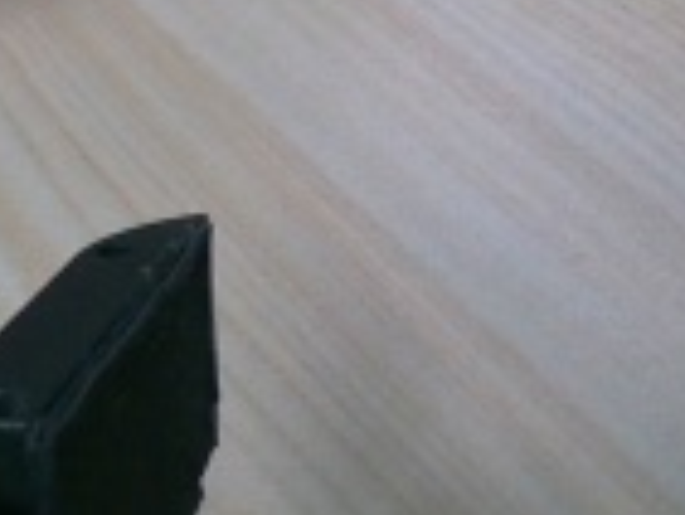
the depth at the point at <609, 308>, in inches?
5.2 in
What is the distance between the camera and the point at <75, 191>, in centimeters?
16.1 cm
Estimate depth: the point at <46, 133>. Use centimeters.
16.7 cm
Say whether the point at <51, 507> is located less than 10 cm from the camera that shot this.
Yes
